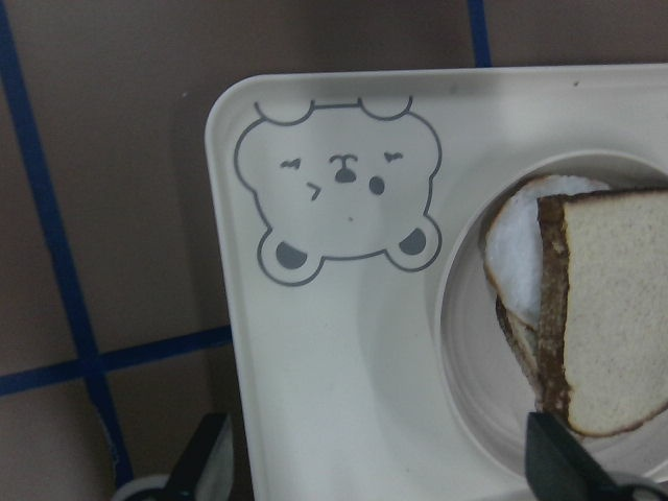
Query: Where along the depth axis is the spot at pixel [404, 119], counting from the camera? Tell me briefly.
Result: Looks like 0.257 metres.
Query: What's the distance to the spot at pixel [360, 100] from the camera position? Tell me briefly.
Result: The depth is 0.252 metres.
Query: Tell me the distance from the camera to the spot at pixel [207, 292]. Tell me briefly.
Result: I'd estimate 0.242 metres.
